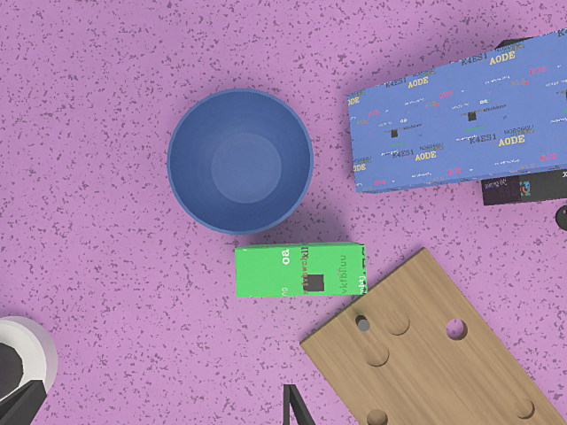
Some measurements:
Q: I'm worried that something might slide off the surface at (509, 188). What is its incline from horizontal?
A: ~90°.
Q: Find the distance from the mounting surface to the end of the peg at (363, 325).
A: ~18 millimeters.
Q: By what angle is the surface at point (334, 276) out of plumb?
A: ~90°.
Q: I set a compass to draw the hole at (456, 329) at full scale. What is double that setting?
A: ~19 millimeters.
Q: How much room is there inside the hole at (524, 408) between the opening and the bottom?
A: ~4 millimeters.
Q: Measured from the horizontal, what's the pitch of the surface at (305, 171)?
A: ~67°.
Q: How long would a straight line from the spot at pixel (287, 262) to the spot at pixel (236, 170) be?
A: ~121 millimeters.
